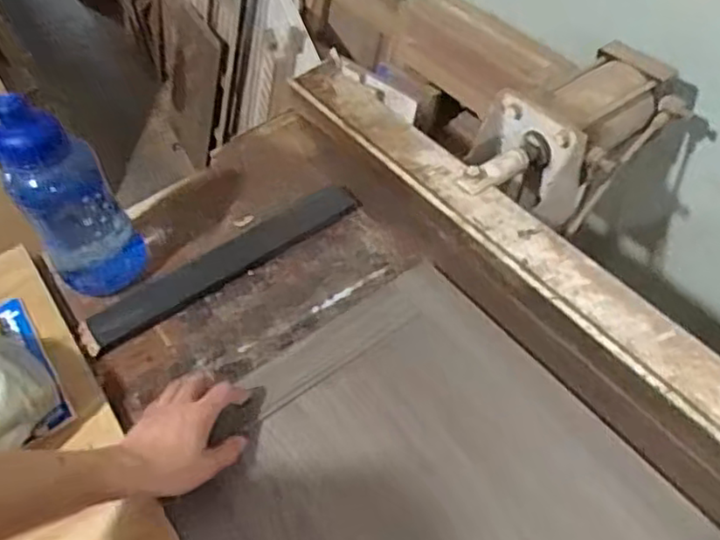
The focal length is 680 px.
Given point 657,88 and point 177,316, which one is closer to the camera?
point 177,316

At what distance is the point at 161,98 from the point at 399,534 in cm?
211.9

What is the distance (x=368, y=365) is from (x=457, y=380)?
97mm

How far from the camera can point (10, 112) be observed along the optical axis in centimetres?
66.0

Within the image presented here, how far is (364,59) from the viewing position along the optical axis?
1.530m

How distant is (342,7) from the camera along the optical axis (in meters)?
1.553

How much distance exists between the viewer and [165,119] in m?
2.444

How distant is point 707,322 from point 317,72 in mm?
798

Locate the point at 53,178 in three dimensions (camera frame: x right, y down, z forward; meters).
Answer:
(-0.328, -0.098, 0.724)

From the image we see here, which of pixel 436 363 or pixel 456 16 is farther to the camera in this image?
pixel 456 16

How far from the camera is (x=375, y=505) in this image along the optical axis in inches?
24.97

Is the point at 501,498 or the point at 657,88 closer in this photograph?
the point at 501,498

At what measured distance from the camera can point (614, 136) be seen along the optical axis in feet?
2.959

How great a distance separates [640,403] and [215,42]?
67.93 inches

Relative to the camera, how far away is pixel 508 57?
132.6cm

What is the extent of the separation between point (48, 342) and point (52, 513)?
0.943 ft

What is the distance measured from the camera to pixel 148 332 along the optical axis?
0.786 m

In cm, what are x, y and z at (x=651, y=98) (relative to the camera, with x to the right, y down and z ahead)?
(38.7, -22.8, 89.9)

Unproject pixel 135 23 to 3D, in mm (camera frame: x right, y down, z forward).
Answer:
(-756, -833, 2284)

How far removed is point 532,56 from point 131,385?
0.970m

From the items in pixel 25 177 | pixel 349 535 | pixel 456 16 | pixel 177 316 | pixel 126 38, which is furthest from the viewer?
pixel 126 38

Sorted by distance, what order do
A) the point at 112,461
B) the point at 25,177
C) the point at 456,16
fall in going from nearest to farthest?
the point at 112,461 < the point at 25,177 < the point at 456,16

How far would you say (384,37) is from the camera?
1.431 meters
